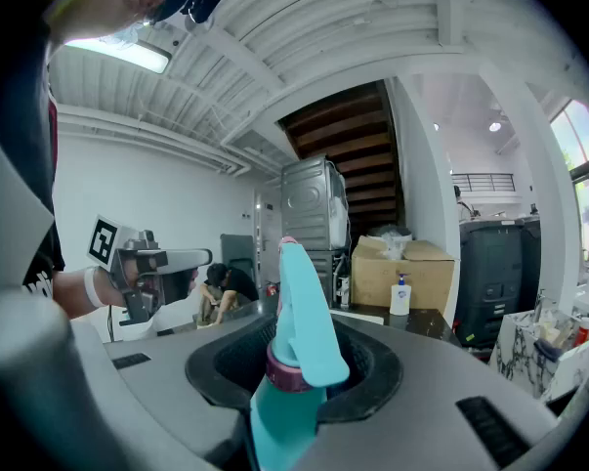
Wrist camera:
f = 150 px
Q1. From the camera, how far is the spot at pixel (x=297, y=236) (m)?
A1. It's 1.3 metres away.

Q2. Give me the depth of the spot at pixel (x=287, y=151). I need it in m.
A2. It's roughly 2.1 metres from the lens.

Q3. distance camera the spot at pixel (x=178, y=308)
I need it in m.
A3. I'd estimate 1.6 metres.

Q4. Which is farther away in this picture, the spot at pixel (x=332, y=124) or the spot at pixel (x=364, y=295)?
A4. The farther one is the spot at pixel (x=332, y=124).

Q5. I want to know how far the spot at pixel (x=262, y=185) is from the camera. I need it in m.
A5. The camera is 3.2 metres from the spot at pixel (x=262, y=185).

